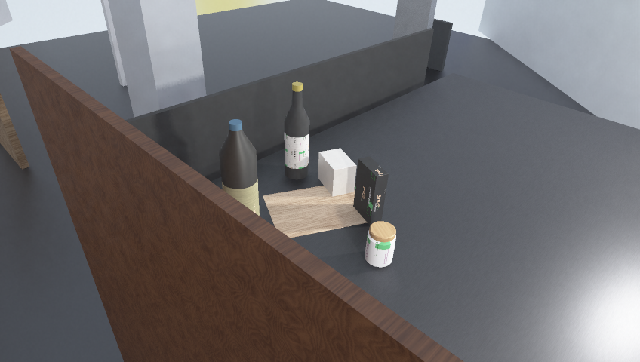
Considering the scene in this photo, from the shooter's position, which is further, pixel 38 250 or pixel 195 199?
pixel 38 250

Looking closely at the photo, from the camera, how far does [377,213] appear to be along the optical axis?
3.799ft

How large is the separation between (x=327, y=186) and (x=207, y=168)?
46.7cm

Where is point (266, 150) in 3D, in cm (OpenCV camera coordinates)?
(-21.2, -12.0, 168.2)

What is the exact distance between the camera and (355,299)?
34.5 centimetres

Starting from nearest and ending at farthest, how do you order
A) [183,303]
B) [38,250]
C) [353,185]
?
1. [183,303]
2. [353,185]
3. [38,250]

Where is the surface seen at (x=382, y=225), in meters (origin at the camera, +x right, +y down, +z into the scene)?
(0.149, 0.106, 1.027)

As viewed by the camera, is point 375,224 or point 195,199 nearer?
point 195,199

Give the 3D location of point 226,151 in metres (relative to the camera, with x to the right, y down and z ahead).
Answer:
(-0.217, -0.069, 0.987)

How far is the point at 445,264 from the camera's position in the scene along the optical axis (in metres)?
1.063

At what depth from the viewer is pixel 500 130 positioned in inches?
66.80

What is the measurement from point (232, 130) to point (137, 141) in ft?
1.431

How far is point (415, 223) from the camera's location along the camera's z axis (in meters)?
1.190

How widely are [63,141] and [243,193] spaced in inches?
15.39

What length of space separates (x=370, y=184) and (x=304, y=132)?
0.899ft

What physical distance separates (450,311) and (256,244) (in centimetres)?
67.3

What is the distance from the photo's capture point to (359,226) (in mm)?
1170

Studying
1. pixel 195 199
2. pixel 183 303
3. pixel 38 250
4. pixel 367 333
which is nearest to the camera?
pixel 367 333

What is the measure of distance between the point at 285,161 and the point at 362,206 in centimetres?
29.8

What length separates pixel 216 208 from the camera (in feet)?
1.456

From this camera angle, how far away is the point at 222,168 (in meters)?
1.013

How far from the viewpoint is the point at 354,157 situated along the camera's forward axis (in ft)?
4.848

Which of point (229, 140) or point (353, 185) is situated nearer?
point (229, 140)
